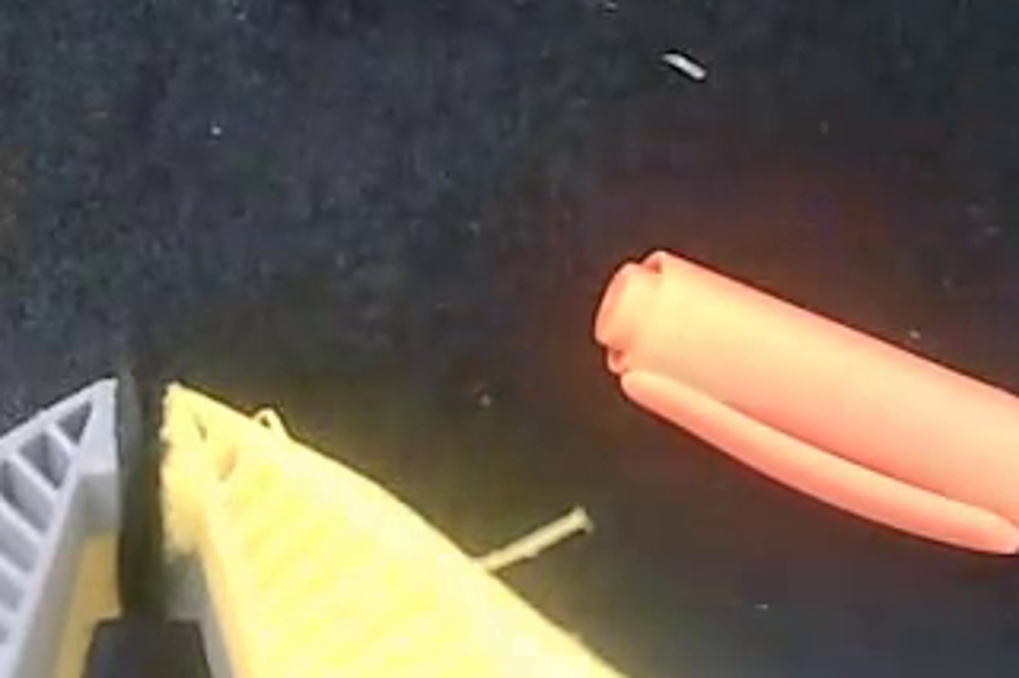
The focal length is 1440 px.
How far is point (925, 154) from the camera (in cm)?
13.8
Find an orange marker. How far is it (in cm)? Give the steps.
Location: (883, 434)
Opposite edges: (951, 543), (1011, 395)
Size in pixels = √((1011 − 951)² + (543 − 395)²) = 160 px
Physical size ≈ 1.4 cm
Distance = focal length × physical size / size in pixels = 1440 × 1.4 / 160 = 12.6 cm
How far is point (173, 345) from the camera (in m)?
0.136
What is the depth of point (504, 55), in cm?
13.8
